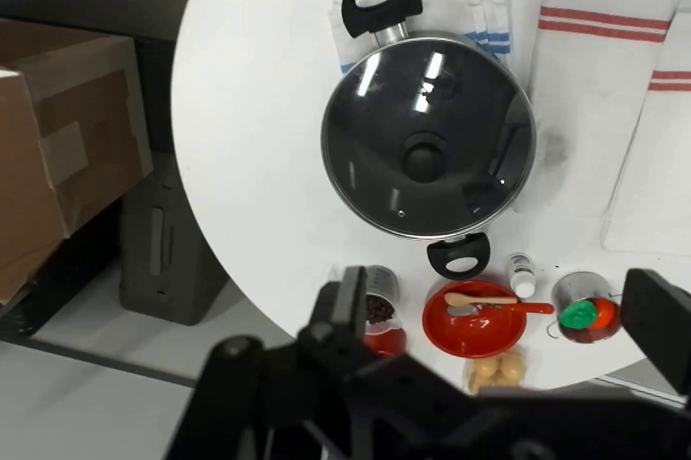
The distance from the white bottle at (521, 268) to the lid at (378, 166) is 29.6 cm.
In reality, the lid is 24.4 cm wide.
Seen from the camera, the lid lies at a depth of 55.7 cm.
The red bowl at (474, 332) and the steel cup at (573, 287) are 18.2 cm apart.
